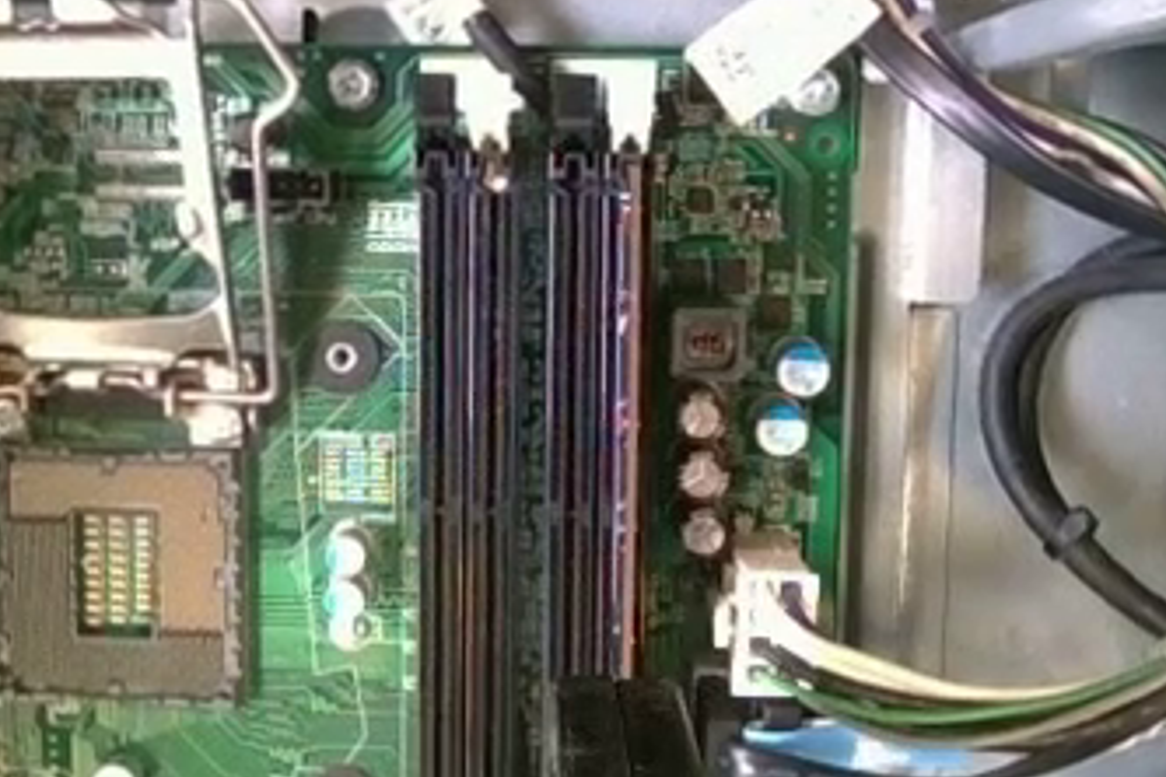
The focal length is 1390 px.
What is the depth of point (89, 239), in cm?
22.5
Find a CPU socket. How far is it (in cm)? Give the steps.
Pixel: (117, 575)
Edge pixels: (117, 453), (117, 694)
Size in pixels = 694 − 453 = 241 px
Actual size ≈ 4.1 cm
Distance from the camera = focal length × actual size / size in pixels = 1390 × 4.1 / 241 = 23.6 cm
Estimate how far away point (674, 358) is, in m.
0.21
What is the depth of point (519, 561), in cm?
22.1
